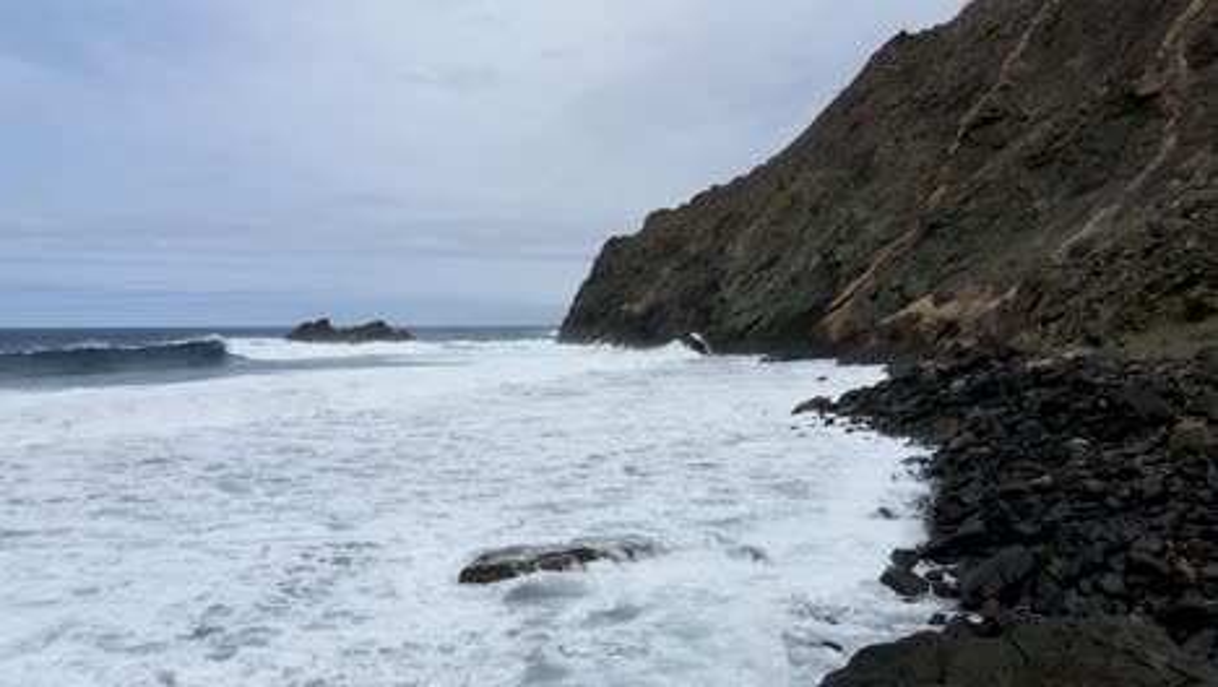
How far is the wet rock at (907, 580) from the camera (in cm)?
612.1
